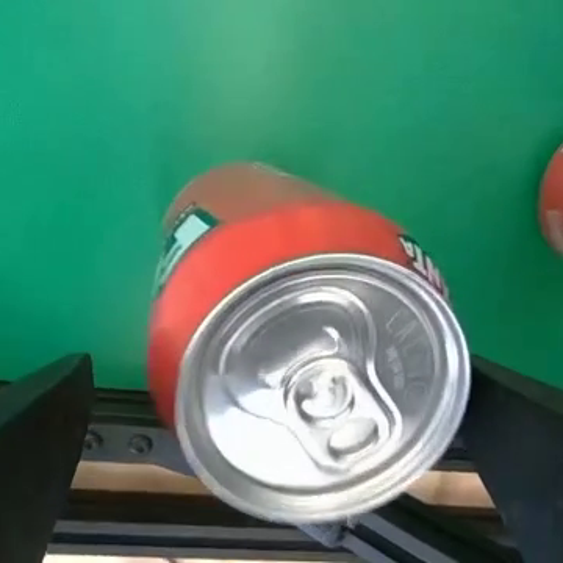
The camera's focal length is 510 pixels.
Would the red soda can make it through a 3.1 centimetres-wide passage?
no
